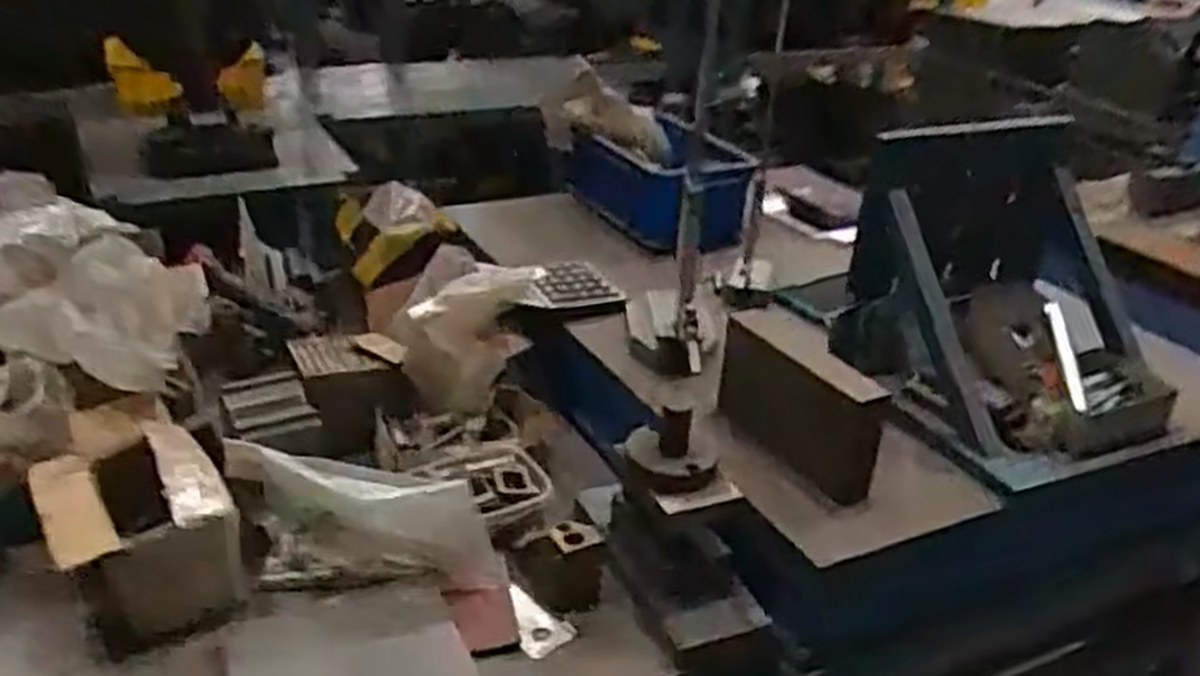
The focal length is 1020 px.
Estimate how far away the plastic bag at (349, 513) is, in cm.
100.9
